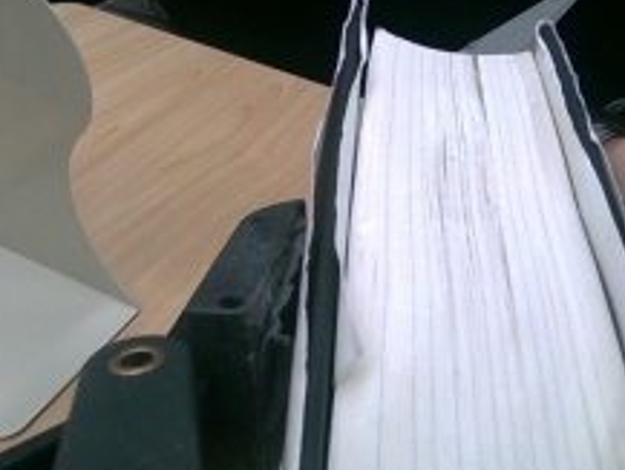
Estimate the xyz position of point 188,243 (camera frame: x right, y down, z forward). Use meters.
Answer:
(-0.071, 0.005, 0.375)

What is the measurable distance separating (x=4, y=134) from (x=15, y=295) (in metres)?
0.090

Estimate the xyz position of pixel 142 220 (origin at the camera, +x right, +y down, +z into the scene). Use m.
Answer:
(-0.100, -0.009, 0.386)

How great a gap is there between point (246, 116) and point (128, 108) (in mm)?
85

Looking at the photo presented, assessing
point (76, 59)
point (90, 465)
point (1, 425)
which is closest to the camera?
point (90, 465)

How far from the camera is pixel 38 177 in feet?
0.988

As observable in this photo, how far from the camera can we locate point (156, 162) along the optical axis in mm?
428

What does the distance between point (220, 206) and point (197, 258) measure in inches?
1.84

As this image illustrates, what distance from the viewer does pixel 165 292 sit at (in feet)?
1.142

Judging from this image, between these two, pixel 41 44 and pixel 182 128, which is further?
pixel 182 128

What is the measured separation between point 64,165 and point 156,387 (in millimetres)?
241

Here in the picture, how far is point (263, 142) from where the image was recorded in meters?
0.454

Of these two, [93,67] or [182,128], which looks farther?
[93,67]

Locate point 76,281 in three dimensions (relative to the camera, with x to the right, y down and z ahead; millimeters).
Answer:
(-122, 24, 344)

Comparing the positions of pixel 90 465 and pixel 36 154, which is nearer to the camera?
pixel 90 465

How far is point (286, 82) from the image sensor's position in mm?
518

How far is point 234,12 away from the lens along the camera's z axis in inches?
54.73

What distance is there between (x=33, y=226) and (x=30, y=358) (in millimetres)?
66

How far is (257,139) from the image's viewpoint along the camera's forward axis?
45.5 centimetres

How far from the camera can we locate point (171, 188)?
0.409 m

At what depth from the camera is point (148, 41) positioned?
1.799ft

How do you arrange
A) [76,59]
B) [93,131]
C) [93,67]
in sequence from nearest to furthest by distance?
1. [76,59]
2. [93,131]
3. [93,67]

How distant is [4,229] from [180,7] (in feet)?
4.319
